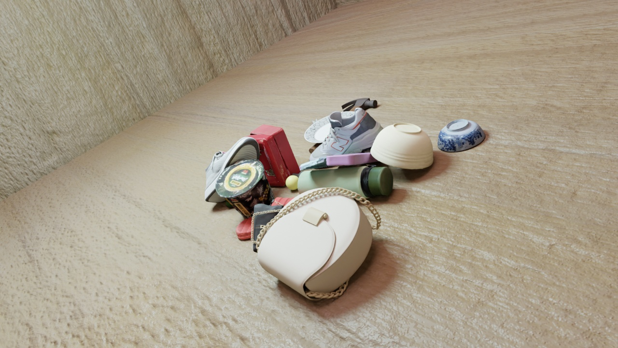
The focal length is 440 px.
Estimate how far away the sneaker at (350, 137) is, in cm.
122.7
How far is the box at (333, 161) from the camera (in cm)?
110.8
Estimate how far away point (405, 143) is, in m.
1.020
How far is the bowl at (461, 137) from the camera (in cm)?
108.6
